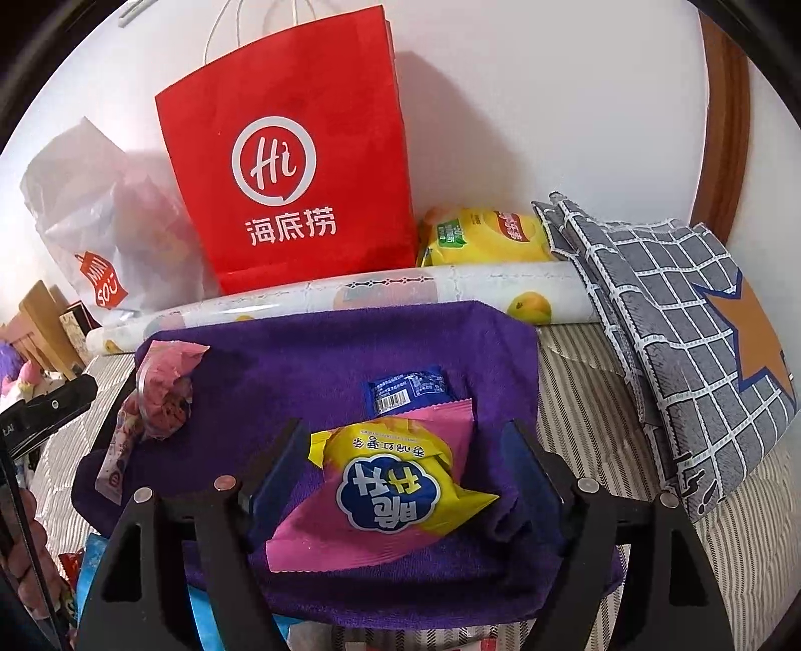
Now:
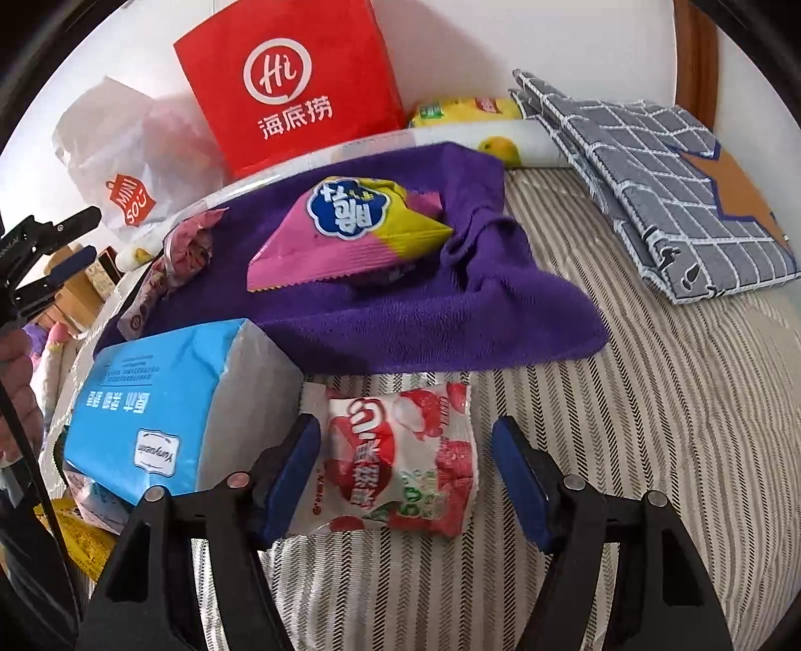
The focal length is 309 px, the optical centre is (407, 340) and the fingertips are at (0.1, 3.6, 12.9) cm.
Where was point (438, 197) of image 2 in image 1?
[470, 403]
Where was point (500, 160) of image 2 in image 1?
[534, 330]
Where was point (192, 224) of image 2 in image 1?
[168, 368]
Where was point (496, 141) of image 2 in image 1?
[530, 299]
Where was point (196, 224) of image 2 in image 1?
[172, 369]
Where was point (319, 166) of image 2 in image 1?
[318, 309]
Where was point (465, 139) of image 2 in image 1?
[495, 295]
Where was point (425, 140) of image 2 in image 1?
[449, 293]
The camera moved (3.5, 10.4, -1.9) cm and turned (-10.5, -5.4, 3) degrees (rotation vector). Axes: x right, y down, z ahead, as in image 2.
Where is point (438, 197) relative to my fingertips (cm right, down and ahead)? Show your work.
Match in image 1: (470, 403)
Lens distortion: too large to triangulate
Depth by eye ≈ 20.4 cm
Right of the camera ≈ 2.2 cm
Down from the camera ≈ -10.3 cm
From the fingertips = (right, down, depth) − fingertips = (2.2, -10.3, 20.4) − (0.1, 3.6, 12.9) = (2.1, -13.9, 7.5) cm
Would closing now pinch that exact spot? no
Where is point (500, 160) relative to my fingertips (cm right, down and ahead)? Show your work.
Match in image 1: (534, 330)
Lens distortion: too large to triangulate
Depth by eye ≈ 22.8 cm
Right of the camera ≈ 8.2 cm
Down from the camera ≈ -15.8 cm
From the fingertips = (right, down, depth) − fingertips = (8.2, -15.8, 22.8) − (0.1, 3.6, 12.9) = (8.1, -19.4, 9.9) cm
Would closing now pinch that exact spot? no
